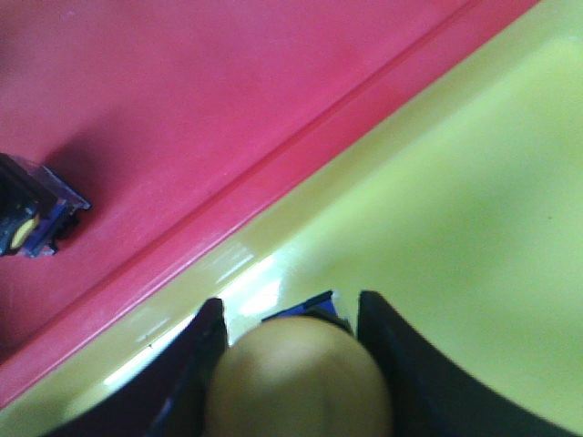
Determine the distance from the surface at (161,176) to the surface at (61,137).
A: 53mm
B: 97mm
A
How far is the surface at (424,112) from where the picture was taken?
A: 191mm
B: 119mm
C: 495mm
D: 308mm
A
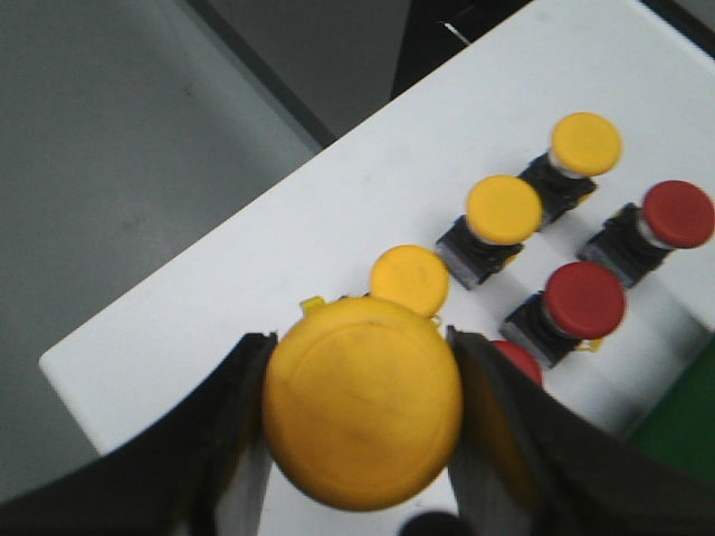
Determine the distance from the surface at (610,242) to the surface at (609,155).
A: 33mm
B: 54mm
B
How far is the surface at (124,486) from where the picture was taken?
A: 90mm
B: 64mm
B
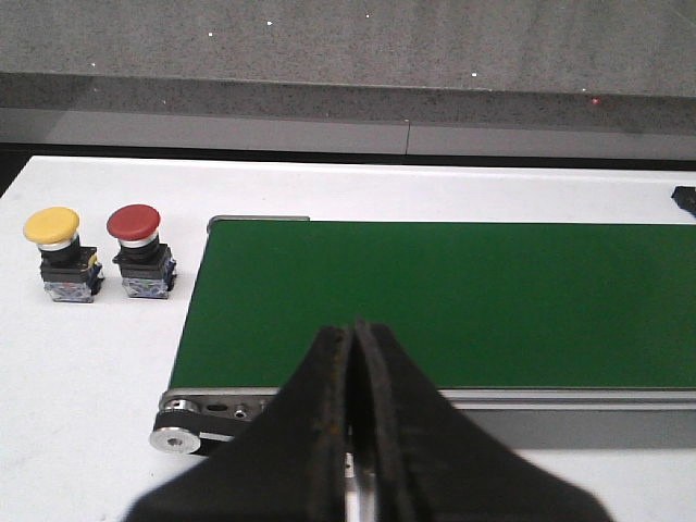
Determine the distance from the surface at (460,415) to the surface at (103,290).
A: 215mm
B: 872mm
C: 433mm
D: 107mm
C
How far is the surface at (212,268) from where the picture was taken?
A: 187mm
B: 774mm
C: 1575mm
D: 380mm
D
